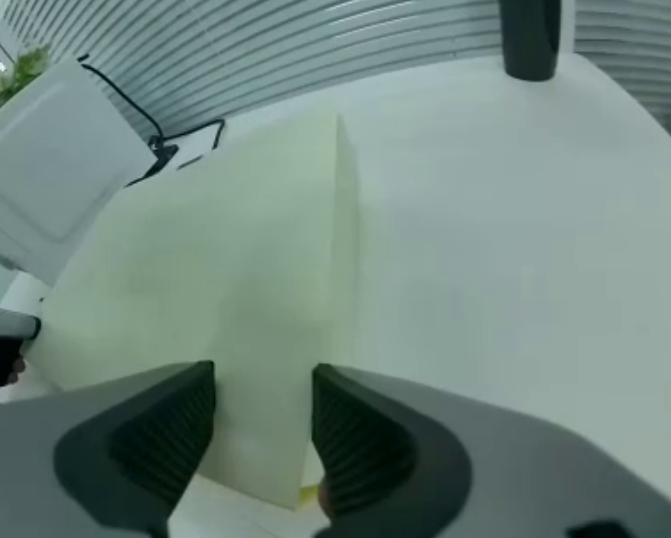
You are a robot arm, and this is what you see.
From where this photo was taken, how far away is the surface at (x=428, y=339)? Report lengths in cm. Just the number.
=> 16.6
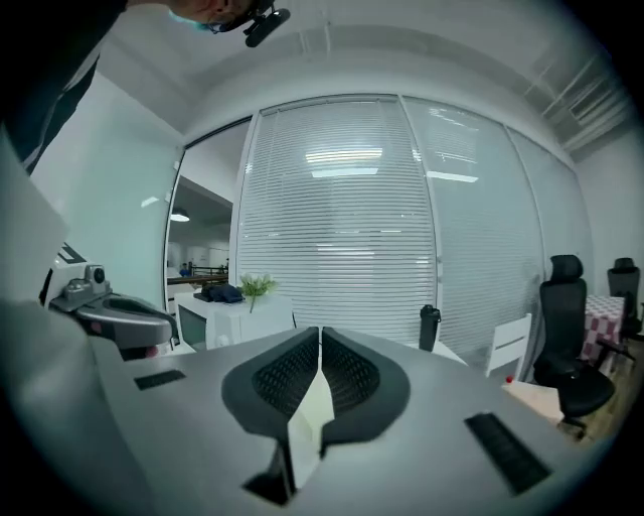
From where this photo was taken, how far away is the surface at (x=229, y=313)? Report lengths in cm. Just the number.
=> 37.5
